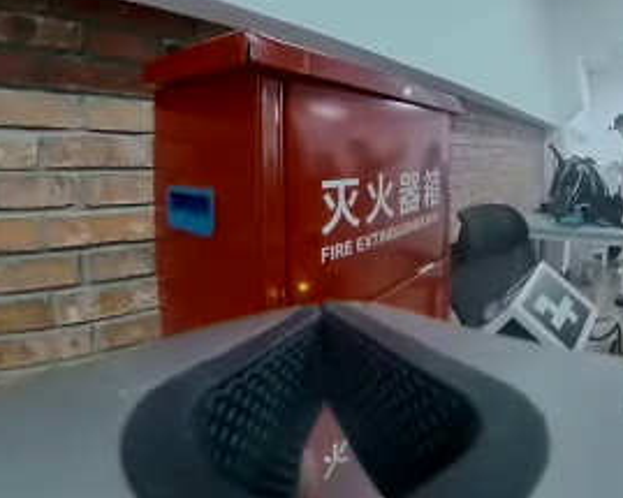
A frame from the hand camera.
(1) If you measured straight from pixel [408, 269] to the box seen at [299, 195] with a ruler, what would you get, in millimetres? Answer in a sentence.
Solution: distance from pixel [408, 269] to the box seen at [299, 195] is roughly 197 millimeters
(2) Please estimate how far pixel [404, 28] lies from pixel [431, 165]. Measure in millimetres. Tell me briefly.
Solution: The estimated distance from pixel [431, 165] to pixel [404, 28] is 560 millimeters.
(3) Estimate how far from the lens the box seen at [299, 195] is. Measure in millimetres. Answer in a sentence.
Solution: The distance from the camera to the box seen at [299, 195] comes out to 254 millimeters.
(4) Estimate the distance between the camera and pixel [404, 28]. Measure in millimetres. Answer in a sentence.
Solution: From the viewpoint of this photo, pixel [404, 28] is 740 millimeters away.
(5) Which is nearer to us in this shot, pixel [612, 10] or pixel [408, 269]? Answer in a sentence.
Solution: Out of pixel [612, 10] and pixel [408, 269], closest to the camera is pixel [408, 269].
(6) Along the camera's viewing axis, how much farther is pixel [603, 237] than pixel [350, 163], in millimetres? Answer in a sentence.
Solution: The depth of pixel [603, 237] exceeds that of pixel [350, 163] by 1357 millimeters.
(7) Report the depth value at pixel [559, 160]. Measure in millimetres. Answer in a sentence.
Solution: Seen from the camera, pixel [559, 160] lies at a depth of 2597 millimeters.
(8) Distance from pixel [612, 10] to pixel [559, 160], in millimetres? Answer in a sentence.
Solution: Measured in 3D, the distance from pixel [559, 160] to pixel [612, 10] is 1435 millimeters.
